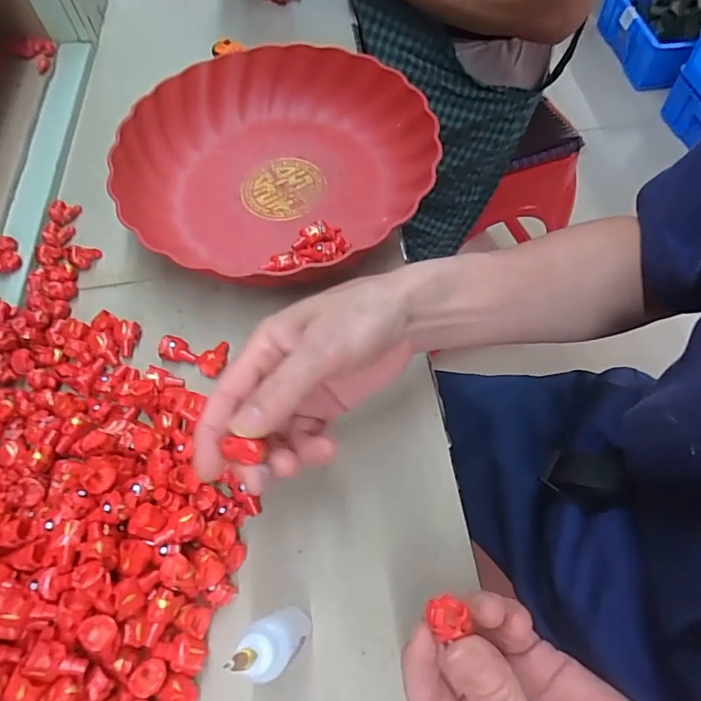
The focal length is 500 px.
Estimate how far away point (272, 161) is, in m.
0.38
